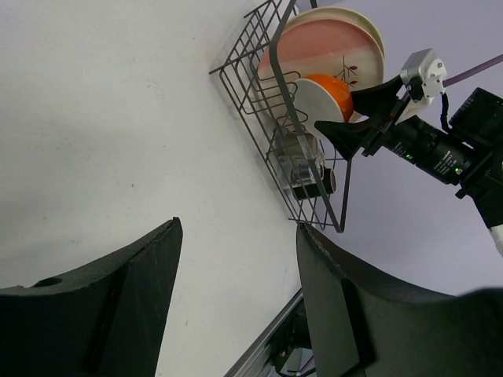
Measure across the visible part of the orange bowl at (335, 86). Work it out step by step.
Actual span ≈ 7.4 cm
Edge pixels: (319, 73), (353, 110)
Apparent span = √((353 − 319)² + (110 − 73)²) = 50 px
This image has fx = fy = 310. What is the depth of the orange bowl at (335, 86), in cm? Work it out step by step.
Distance = focal length × actual span ÷ apparent span = 310 × 7.4 ÷ 50 = 45.9 cm
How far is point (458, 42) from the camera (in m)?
0.69
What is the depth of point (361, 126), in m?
0.41
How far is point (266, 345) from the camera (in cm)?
53.7
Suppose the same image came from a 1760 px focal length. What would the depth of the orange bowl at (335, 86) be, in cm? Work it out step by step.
Distance = focal length × actual span ÷ apparent span = 1760 × 7.4 ÷ 50 = 260.5 cm
